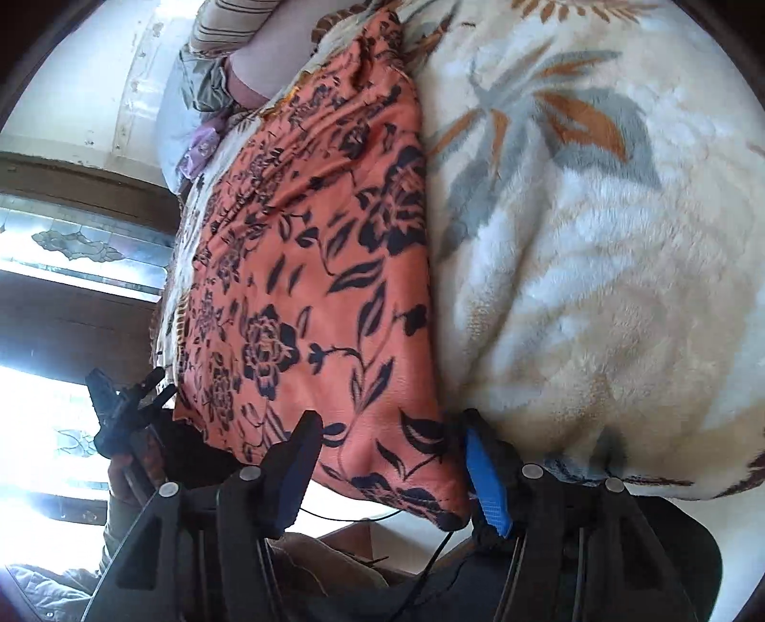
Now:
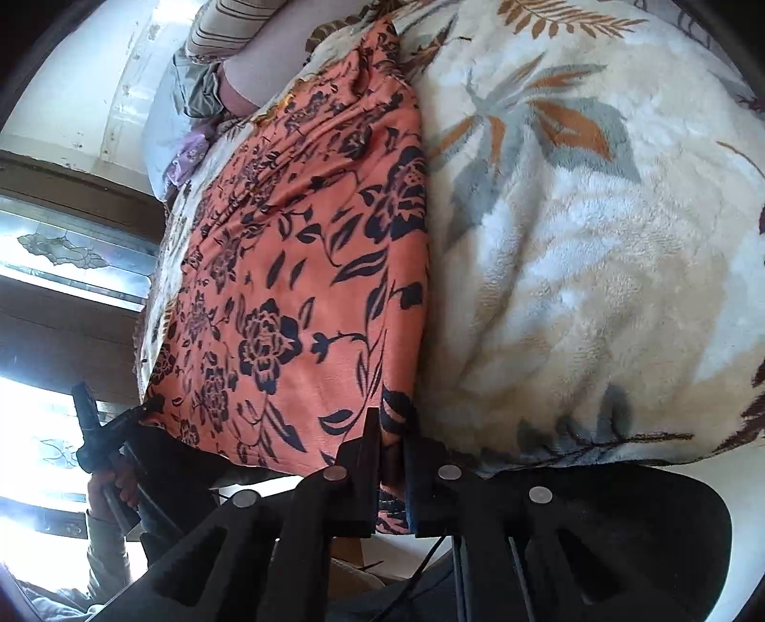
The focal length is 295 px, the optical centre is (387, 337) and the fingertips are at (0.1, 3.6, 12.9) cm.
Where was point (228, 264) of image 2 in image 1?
[233, 265]
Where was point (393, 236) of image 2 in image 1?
[390, 249]
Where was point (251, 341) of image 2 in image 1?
[253, 345]
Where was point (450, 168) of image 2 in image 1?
[448, 169]
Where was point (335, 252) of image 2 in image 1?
[330, 260]
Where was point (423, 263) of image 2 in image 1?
[424, 284]
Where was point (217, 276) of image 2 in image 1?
[223, 276]
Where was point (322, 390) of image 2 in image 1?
[318, 402]
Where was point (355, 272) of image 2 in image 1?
[348, 282]
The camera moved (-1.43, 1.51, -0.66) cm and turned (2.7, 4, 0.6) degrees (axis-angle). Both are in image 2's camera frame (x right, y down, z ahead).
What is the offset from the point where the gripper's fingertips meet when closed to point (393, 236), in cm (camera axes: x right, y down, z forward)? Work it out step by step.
Same point in image 1: (390, 249)
Lens distortion: small
Without the rotation = (390, 249) rotated by (-2.7, -4, -0.6) degrees = (369, 264)
Shift in y = 264 − 236 = 28 px
Pixels from centre = 264 − 337 = -73 px
Depth = (focal length × move down − pixels from centre × move ahead) / shift = (295 × 1.51 − (-73) × (-0.66)) / 28 = (445.45 − 48.18) / 28 = 397.27 / 28 = 14.2 cm
Right of the camera ≈ 0.3 cm
Down from the camera ≈ -5.1 cm
From the fingertips = (right, down, depth) − fingertips = (0.3, -5.1, 14.2) − (0.1, 3.6, 12.9) = (0.2, -8.7, 1.3) cm
Between the fingers? no
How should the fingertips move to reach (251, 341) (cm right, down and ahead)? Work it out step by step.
Same point in image 1: (253, 345)
Lens distortion: small
Without the rotation = (253, 345) rotated by (-2.7, -4, -0.6) degrees = (227, 361)
Shift in x = 227 − 251 = -24 px
Pixels from centre = 227 − 387 = -160 px
Depth = (focal length × move right − pixels from centre × move ahead) / shift = (295 × (-1.43) − (-160) × (-0.66)) / (-24) = (-421.85 − 105.6) / (-24) = -527.45 / (-24) = 22.0 cm
Right of the camera ≈ -11.0 cm
Down from the camera ≈ 0.3 cm
From the fingertips = (right, down, depth) − fingertips = (-11.0, 0.3, 22.0) − (0.1, 3.6, 12.9) = (-11.1, -3.3, 9.1) cm
Between the fingers? no
